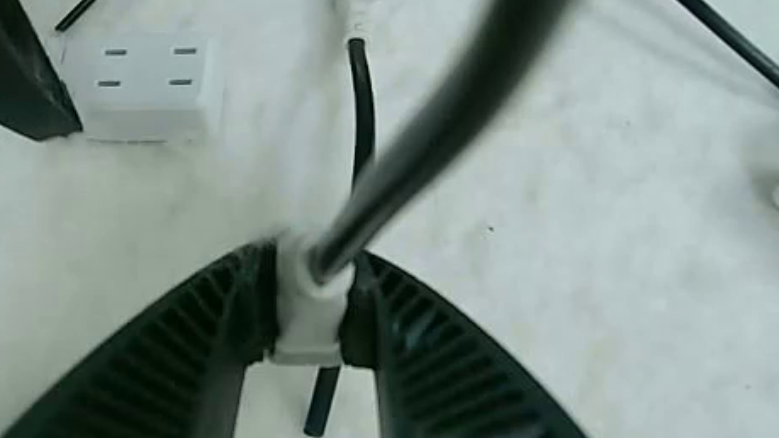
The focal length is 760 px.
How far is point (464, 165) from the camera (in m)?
0.234
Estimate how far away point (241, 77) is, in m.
0.248
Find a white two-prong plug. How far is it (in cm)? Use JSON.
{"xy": [306, 325], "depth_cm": 12.7}
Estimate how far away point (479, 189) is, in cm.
23.0
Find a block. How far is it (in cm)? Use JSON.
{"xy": [136, 87], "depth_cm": 22.3}
